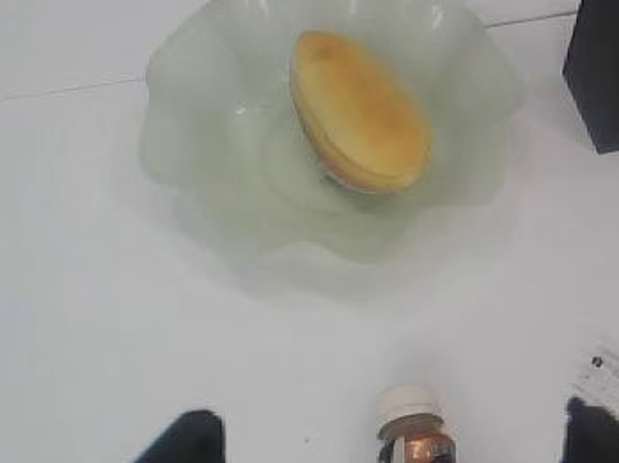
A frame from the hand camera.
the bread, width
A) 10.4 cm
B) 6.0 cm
B) 6.0 cm
